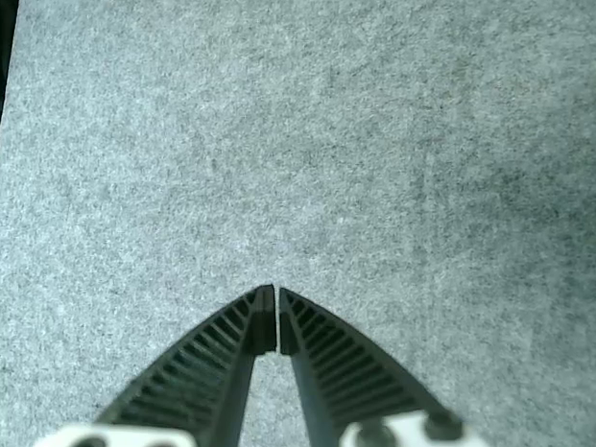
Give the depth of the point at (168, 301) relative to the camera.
The depth is 29.0 centimetres.

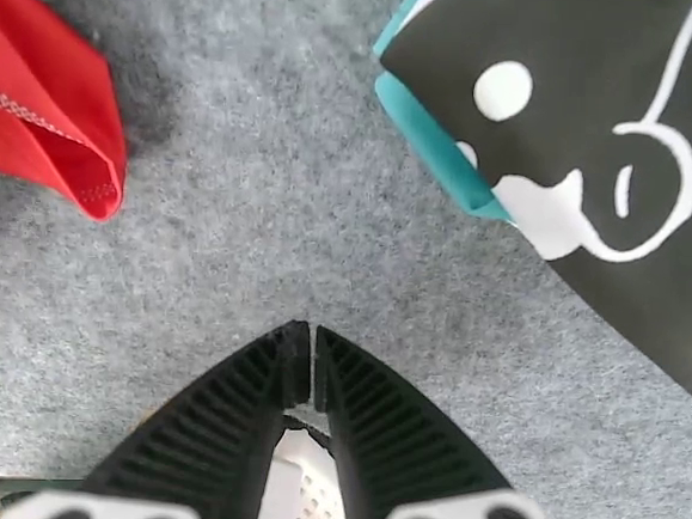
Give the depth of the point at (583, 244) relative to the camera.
The depth is 11.0 centimetres.

